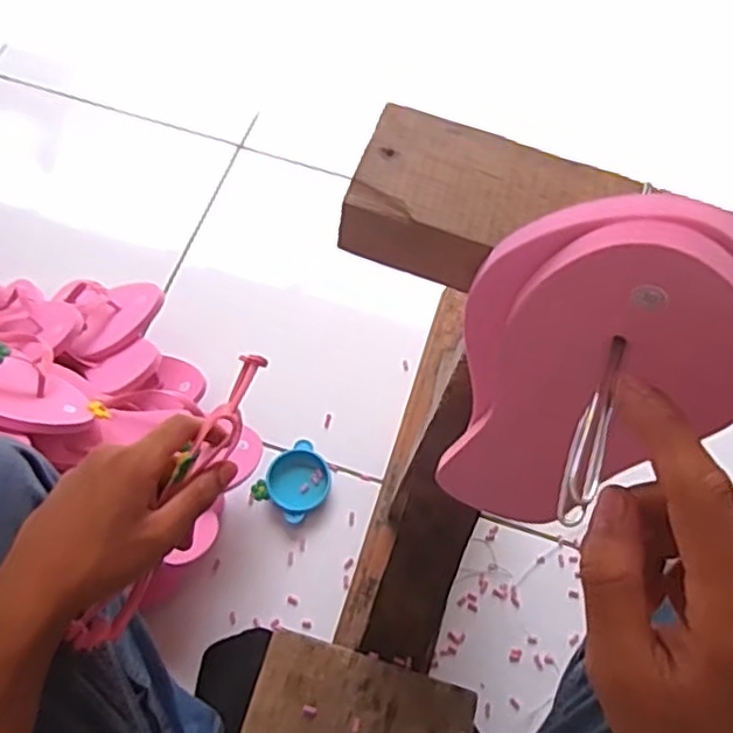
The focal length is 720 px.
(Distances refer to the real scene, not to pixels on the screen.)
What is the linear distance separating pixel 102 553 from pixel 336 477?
1.416ft

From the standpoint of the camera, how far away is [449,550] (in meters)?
0.584

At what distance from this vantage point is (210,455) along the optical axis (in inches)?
17.14

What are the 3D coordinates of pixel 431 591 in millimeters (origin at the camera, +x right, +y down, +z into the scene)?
(55, 189, 604)

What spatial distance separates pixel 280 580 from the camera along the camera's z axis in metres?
0.763

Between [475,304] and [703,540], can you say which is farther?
[475,304]

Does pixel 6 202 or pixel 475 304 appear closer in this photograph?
pixel 475 304

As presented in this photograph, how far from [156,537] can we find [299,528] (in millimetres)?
394

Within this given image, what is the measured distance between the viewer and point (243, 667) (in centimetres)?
69.6

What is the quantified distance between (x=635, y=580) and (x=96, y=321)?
0.663 meters

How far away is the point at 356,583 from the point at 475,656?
0.491 feet

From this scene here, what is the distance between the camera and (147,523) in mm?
398

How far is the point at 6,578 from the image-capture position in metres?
0.384

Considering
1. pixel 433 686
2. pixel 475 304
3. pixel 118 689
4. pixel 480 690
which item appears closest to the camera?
pixel 475 304

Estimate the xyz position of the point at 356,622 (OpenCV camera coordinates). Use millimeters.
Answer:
(-10, 248, 696)

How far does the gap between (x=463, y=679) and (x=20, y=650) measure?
0.496 m

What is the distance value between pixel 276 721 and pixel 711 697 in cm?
48.9

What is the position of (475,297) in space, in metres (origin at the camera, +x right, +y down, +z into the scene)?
(0.044, -0.028, 0.290)

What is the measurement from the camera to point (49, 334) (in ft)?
2.475

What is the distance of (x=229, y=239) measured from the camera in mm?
968

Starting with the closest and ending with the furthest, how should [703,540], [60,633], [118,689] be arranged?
[703,540]
[60,633]
[118,689]

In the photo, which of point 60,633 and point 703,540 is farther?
point 60,633

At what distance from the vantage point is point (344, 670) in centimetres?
64.5
